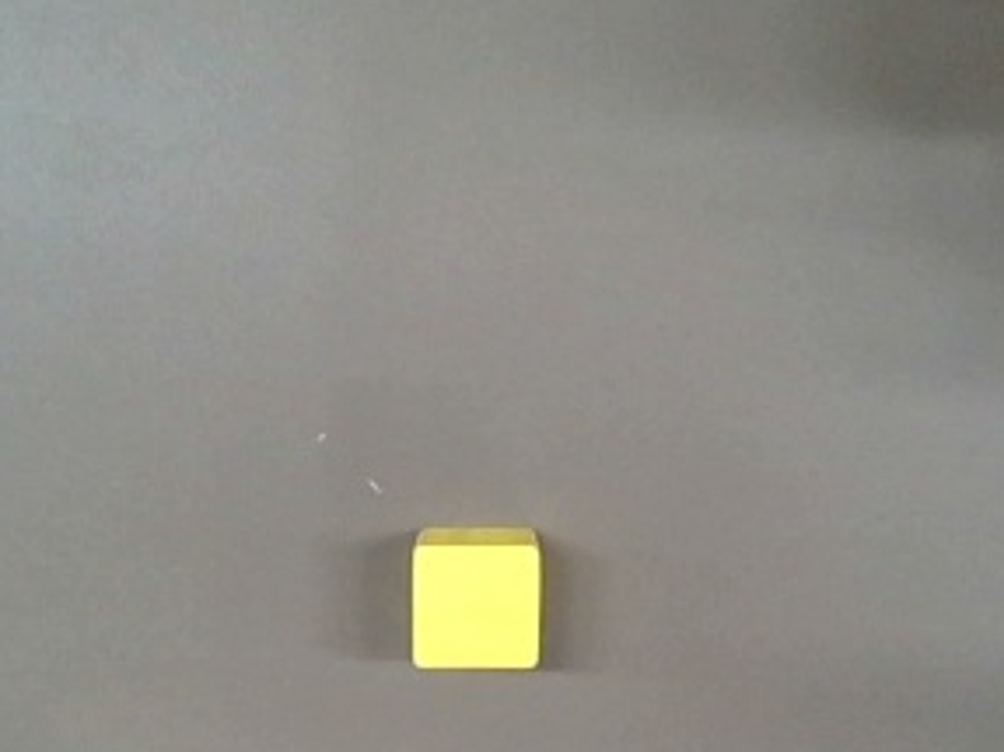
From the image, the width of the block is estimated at 4.9 cm.
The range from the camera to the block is 52.6 cm.
